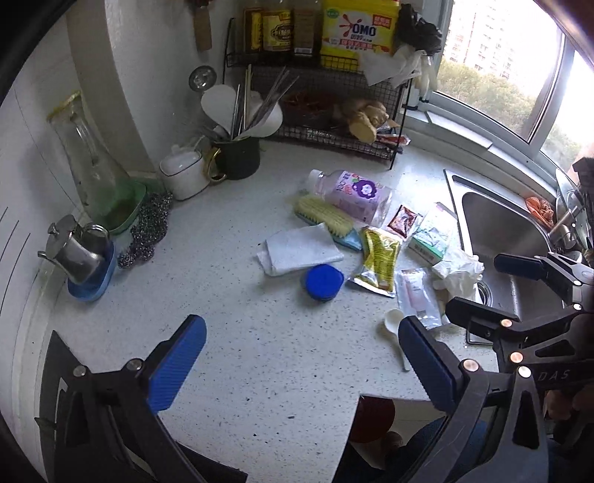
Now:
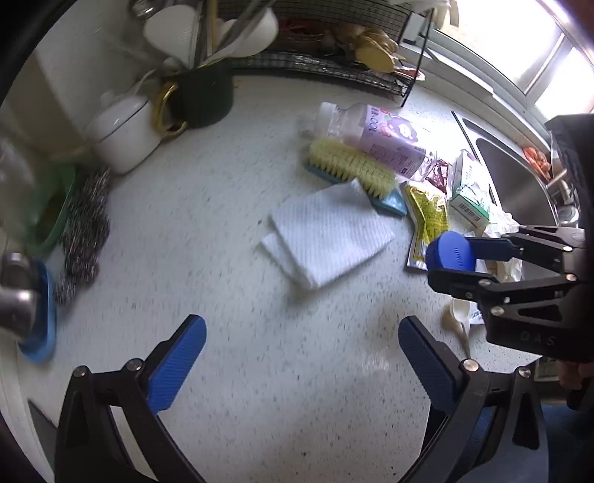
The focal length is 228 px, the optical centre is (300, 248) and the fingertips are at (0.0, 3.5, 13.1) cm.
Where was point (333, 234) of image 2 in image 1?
[301, 256]
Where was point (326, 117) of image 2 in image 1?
[313, 180]
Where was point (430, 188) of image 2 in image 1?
[386, 232]
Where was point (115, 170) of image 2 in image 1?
[176, 196]
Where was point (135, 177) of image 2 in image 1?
[189, 204]
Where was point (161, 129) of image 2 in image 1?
[209, 176]
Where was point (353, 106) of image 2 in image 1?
[334, 172]
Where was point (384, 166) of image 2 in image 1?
[347, 215]
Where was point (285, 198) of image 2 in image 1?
[278, 232]
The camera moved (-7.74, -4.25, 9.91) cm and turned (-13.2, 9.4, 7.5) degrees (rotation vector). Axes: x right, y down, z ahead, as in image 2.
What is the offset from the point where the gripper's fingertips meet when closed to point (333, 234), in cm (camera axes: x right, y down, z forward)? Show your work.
Same point in image 1: (301, 256)
Lens distortion: small
With the camera's turn undone = (301, 256) rotated by (13.2, -9.4, -7.5) degrees = (260, 205)
Shift in x = 260 - 333 = -73 px
Pixels from centre = 260 - 300 = -40 px
Depth = (focal length * move right - pixels from centre * move ahead) / shift = (228 * (-7.74) - (-40) * 9.91) / (-73) = (-1764.72 - (-396.4)) / (-73) = -1368.32 / (-73) = 18.7 cm
Right of the camera = (x - centre x) * depth / focal length = (333 - 300) * 18.7 / 228 = 2.7 cm
Down from the camera = (y - centre y) * depth / focal length = (234 - 248) * 18.7 / 228 = -1.1 cm
Offset = (right, down, depth) - fingertips = (2.7, -1.1, 18.7) - (0.0, 3.5, 13.1) = (2.7, -4.6, 5.6) cm
Is that point where the fingertips would close? no
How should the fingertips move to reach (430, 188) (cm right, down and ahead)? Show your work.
Same point in image 1: (386, 232)
Lens distortion: too large to triangulate
Depth ~ 21.5 cm
Right of the camera ~ 14.4 cm
Down from the camera ~ -6.6 cm
Offset = (right, down, depth) - fingertips = (14.4, -6.6, 21.5) - (0.0, 3.5, 13.1) = (14.4, -10.1, 8.4) cm
Is that point where the fingertips would close? no
